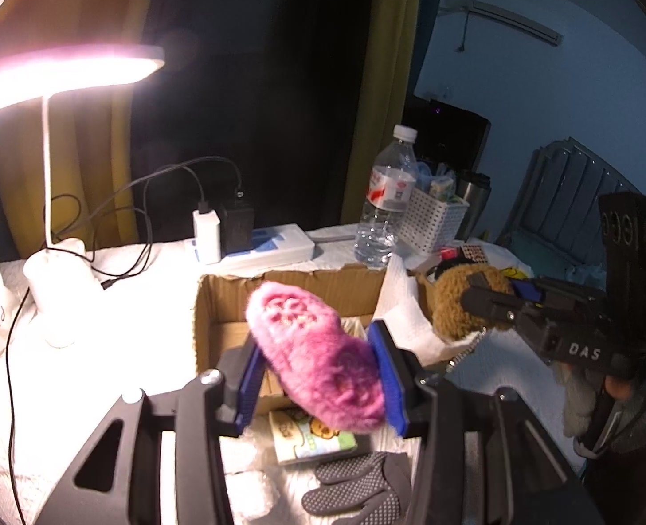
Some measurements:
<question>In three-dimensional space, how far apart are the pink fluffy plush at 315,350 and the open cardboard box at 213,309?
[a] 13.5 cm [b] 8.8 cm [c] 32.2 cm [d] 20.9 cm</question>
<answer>[d] 20.9 cm</answer>
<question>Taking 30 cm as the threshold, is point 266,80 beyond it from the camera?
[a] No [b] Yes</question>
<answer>[b] Yes</answer>
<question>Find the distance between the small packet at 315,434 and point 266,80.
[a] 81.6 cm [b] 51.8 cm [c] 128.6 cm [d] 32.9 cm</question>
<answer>[a] 81.6 cm</answer>
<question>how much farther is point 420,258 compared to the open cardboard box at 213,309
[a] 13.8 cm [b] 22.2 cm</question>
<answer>[b] 22.2 cm</answer>
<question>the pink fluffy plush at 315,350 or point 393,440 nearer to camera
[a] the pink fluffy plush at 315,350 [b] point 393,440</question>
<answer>[a] the pink fluffy plush at 315,350</answer>
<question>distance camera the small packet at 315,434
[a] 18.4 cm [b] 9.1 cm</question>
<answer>[a] 18.4 cm</answer>
